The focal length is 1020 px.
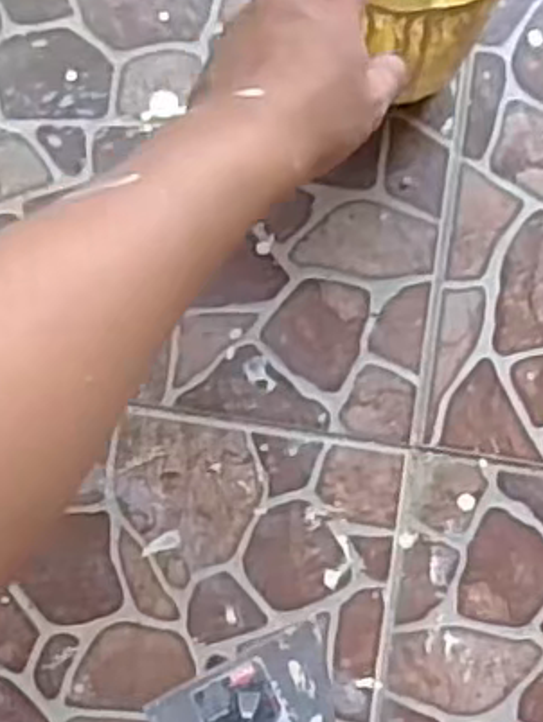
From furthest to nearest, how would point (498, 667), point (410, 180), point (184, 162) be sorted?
point (410, 180), point (498, 667), point (184, 162)

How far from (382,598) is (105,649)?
148 millimetres

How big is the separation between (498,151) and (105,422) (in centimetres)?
36.1

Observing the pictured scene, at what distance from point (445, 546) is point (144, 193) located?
0.928ft

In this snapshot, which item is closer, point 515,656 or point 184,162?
point 184,162

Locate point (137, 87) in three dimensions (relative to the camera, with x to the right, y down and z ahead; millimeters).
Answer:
(-75, -151, 601)

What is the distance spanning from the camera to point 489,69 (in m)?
0.612

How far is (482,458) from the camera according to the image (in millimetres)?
552

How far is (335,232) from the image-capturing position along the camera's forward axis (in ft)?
1.907

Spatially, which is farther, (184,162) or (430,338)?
(430,338)

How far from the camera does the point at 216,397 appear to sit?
55.6 centimetres

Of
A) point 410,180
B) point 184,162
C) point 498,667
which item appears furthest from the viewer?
point 410,180

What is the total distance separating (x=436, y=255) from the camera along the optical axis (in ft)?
1.907

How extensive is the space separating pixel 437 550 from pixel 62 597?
0.201m

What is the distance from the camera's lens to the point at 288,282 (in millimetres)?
575

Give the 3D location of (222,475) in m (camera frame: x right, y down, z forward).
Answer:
(-0.026, 0.062, 0.547)

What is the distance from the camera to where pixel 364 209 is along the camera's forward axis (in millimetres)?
585

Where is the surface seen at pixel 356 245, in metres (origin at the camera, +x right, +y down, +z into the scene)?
(0.047, -0.063, 0.580)

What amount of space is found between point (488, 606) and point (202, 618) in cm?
15.2

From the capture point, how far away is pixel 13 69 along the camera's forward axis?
602 millimetres

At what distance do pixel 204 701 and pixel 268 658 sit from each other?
0.126ft

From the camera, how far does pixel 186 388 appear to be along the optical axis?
0.557 metres
